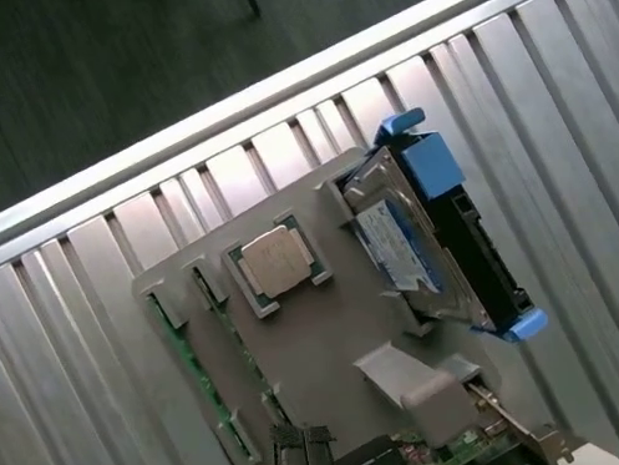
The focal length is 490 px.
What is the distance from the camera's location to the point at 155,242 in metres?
0.370

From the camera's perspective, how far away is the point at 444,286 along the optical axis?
0.843 feet

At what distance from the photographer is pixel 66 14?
1243mm

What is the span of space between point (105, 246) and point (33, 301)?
0.071 m

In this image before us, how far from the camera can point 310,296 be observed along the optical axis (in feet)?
1.216

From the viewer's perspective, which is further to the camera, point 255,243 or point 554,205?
point 554,205

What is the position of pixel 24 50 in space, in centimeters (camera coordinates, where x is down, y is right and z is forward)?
(-46.6, -72.9, 122.3)

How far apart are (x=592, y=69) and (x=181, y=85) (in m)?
1.023

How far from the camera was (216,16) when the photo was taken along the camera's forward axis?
1.275 meters

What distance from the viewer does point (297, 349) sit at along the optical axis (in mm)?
366

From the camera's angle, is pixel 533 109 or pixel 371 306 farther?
pixel 533 109

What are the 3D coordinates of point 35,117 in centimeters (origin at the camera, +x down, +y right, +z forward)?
(-29.0, -69.2, 120.4)

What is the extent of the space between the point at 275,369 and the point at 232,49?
108.5 centimetres

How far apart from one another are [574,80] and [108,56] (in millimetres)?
1144

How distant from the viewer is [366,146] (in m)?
0.395

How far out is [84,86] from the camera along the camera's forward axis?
1.223 m

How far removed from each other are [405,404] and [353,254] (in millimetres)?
153

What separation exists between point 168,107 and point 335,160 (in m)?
0.966

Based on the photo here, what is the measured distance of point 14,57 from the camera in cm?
121.9

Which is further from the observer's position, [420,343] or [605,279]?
[605,279]

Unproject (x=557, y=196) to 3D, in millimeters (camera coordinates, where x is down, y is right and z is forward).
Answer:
(-28, 198, 406)
